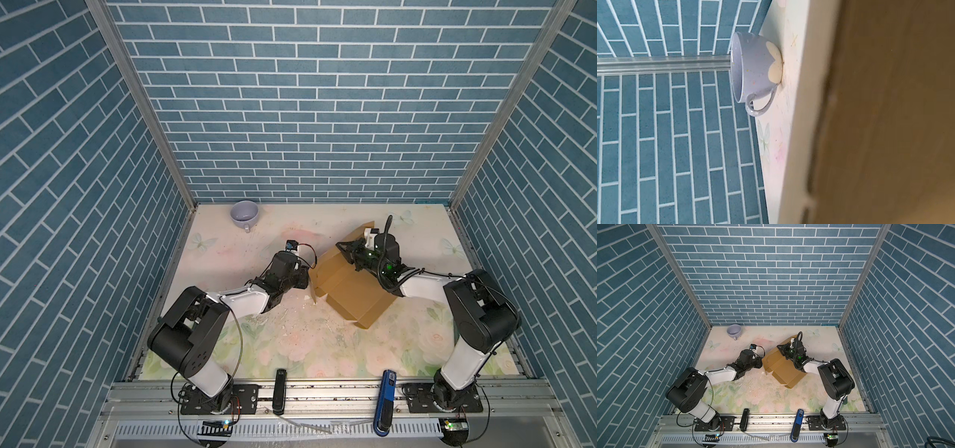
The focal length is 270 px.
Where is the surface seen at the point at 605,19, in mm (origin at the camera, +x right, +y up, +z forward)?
(-351, 178, 550)

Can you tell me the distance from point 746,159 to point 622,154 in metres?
0.311

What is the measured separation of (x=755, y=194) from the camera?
29.48 inches

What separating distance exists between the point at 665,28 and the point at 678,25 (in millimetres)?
31

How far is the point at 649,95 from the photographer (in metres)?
0.735

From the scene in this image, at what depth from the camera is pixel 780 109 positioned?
52.2cm

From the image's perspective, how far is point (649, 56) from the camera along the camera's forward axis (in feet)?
2.379

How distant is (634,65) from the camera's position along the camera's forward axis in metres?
0.720

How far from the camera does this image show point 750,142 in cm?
77.9

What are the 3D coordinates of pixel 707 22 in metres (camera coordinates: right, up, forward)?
(-0.158, 0.194, 0.623)

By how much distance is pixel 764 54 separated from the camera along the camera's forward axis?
463 millimetres

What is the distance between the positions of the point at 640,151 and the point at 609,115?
117 millimetres

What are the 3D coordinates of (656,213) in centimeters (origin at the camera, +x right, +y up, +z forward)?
(-28.9, -22.8, 67.2)

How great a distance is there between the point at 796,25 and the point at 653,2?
30.5 centimetres

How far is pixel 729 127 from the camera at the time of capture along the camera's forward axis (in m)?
0.772

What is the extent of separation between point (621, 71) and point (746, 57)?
450 mm

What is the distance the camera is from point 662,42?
672 millimetres
